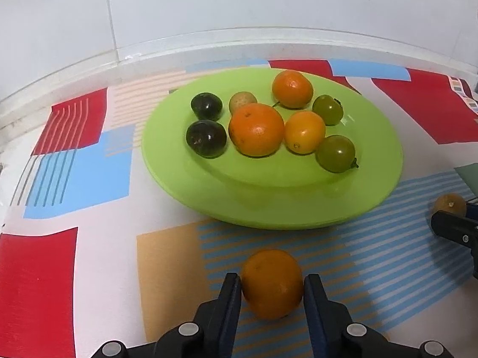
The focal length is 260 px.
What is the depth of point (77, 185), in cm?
17.3
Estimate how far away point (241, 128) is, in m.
0.174
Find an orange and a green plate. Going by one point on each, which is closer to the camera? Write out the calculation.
Orange: at (271, 274), depth ≈ 11.6 cm
Green plate: at (283, 190), depth ≈ 17.3 cm
Depths: 11.6 < 17.3
Closer to the camera: orange
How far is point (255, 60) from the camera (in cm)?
28.5
